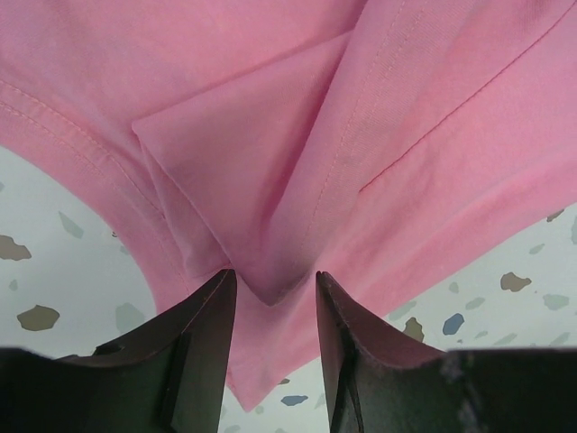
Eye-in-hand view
Depth estimate for the surface at (474,123), please. No need to be exact. Answer: 0.15 meters
How far into the scene is the surface at (526,159), counting from the camera? No need to be exact. Answer: 0.16 meters
depth of the surface at (352,84)
No need to be exact. Answer: 0.12 meters
The surface at (128,187) and the surface at (502,269): which is further from the camera? Answer: the surface at (502,269)
How far is the surface at (474,123) away from the surface at (352,84)? No need to be exact. Answer: 0.06 meters
What is the distance between the camera and the surface at (465,129)? No need to be exact. Answer: 0.15 meters
